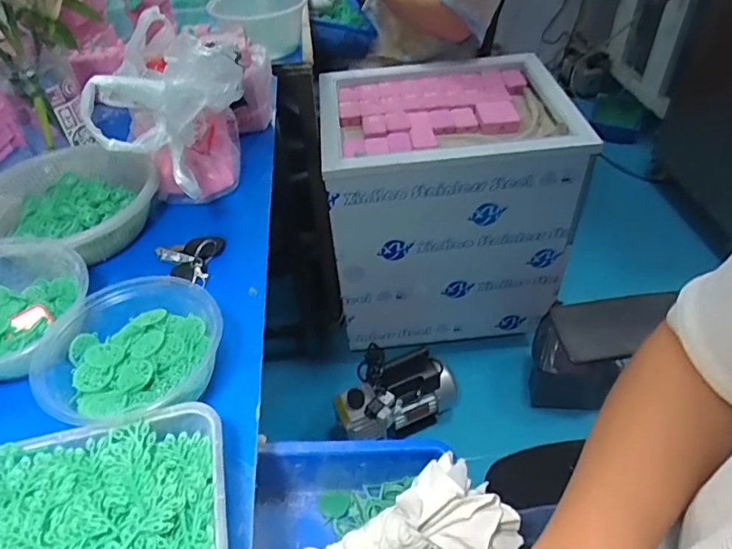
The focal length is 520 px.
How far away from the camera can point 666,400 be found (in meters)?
0.33

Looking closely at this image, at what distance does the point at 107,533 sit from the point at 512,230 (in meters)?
0.92

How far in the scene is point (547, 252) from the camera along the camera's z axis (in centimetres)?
110.9

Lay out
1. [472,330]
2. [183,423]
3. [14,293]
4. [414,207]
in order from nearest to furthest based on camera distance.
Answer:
[183,423], [14,293], [414,207], [472,330]

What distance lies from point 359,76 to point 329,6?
0.33 metres

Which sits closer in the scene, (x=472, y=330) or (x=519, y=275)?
(x=519, y=275)

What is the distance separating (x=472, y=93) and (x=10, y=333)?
3.055 ft

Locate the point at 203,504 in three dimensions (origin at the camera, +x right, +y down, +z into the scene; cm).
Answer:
(-9.9, 14.0, 31.7)

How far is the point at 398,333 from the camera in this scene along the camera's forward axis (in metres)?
1.27

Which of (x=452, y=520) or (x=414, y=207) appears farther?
(x=414, y=207)

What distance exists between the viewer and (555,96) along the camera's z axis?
1.33 metres

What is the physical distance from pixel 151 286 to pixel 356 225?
0.62 meters

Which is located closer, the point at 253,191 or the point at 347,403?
the point at 253,191

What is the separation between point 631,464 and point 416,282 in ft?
2.79

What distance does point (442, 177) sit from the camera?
941mm

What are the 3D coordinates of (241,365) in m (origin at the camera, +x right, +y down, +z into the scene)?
(-0.106, 0.077, 0.442)

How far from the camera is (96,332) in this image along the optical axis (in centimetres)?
43.7

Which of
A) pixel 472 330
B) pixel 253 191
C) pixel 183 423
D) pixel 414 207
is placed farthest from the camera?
pixel 472 330

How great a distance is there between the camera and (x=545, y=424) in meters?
1.19

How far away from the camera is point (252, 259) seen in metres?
0.54

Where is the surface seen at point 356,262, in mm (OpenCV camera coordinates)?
(-21, -25, 1091)

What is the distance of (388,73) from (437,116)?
0.24m

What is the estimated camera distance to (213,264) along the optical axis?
53.4 centimetres
